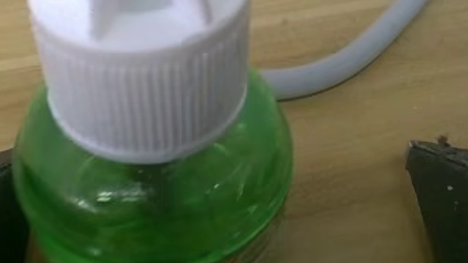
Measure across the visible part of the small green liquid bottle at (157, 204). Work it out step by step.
Real span ≈ 3.6 cm
Edge pixels: (26, 216), (287, 194)
Span in the image = √((287 − 26)² + (216 − 194)²) = 262 px
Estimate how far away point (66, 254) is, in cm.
6.9
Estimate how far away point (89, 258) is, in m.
0.068
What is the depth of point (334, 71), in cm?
11.7
